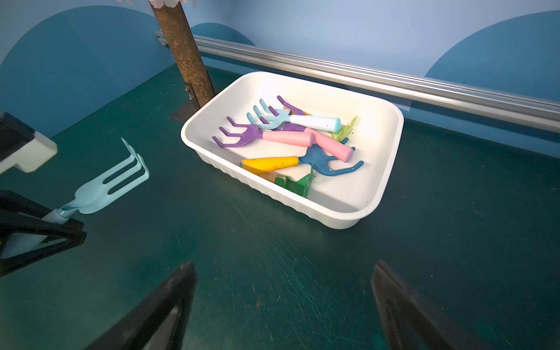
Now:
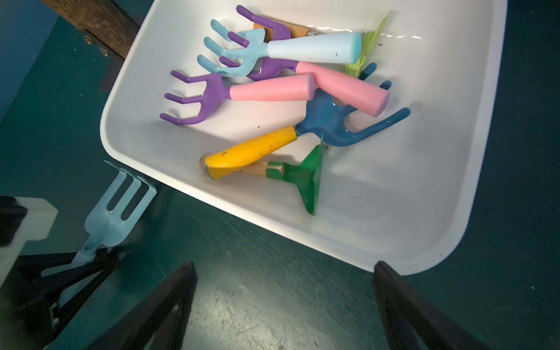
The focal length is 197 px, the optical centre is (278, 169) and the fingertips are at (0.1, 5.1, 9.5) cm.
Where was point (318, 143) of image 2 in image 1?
[309, 173]
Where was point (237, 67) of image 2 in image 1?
[268, 124]
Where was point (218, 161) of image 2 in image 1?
[248, 162]
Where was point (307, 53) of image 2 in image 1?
[311, 123]
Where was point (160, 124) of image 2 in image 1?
[209, 142]
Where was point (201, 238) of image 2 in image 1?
[216, 217]
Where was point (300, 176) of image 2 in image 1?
[295, 187]
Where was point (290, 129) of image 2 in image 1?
[295, 157]
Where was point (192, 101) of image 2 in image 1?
[233, 136]
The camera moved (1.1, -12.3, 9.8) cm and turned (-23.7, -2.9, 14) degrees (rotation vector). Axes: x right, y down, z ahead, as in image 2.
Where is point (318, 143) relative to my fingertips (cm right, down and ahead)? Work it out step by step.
Same point in image 1: (309, 173)
Lens distortion: small
With the camera's turn undone = (309, 173) rotated by (23.7, 2.9, -14) degrees = (312, 78)
Disparity in y = 78 - 143 = -65 px
Pixels from centre = 78 - 169 = -91 px
Depth = (focal length * move down - pixels from centre * move ahead) / disparity = (197 * (-12.3) - (-91) * 9.8) / (-65) = (-2423.1 - (-891.8)) / (-65) = -1531.3 / (-65) = 23.6 cm
Right of the camera ~ 4.7 cm
Down from the camera ~ -2.9 cm
From the fingertips = (right, down, depth) - fingertips = (4.7, -2.9, 23.6) - (0.1, 5.1, 9.5) = (4.6, -8.0, 14.1) cm
Between the fingers? no
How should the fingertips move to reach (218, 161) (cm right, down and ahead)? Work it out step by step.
Same point in image 1: (248, 162)
Lens distortion: small
With the camera's turn undone = (248, 162) rotated by (23.7, 2.9, -14) degrees = (244, 83)
Disparity in y = 83 - 161 = -78 px
Pixels from centre = 83 - 169 = -86 px
Depth = (focal length * move down - pixels from centre * move ahead) / disparity = (197 * (-12.3) - (-86) * 9.8) / (-78) = (-2423.1 - (-842.8)) / (-78) = -1580.3 / (-78) = 20.3 cm
Right of the camera = (x - centre x) * depth / focal length = (218 - 278) * 20.3 / 197 = -6.2 cm
Down from the camera = (y - centre y) * depth / focal length = (161 - 169) * 20.3 / 197 = -0.8 cm
From the fingertips = (right, down, depth) - fingertips = (-6.2, -0.8, 20.3) - (0.1, 5.1, 9.5) = (-6.3, -5.9, 10.8) cm
Between the fingers? no
